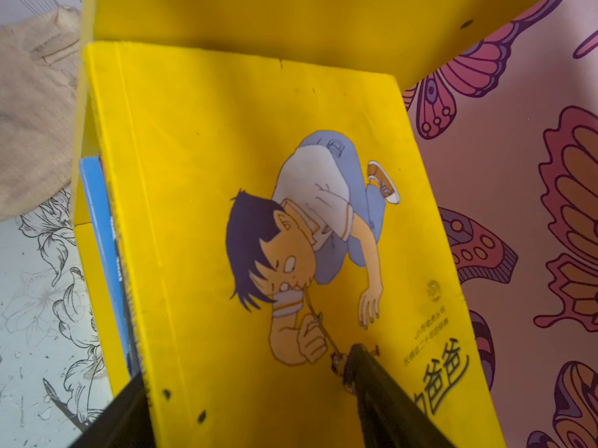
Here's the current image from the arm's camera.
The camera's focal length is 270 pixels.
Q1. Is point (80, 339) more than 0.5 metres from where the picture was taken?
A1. No

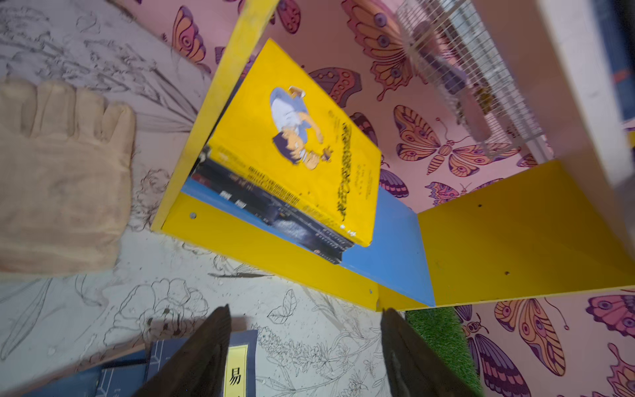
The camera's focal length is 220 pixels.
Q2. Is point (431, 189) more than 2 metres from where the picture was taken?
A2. No

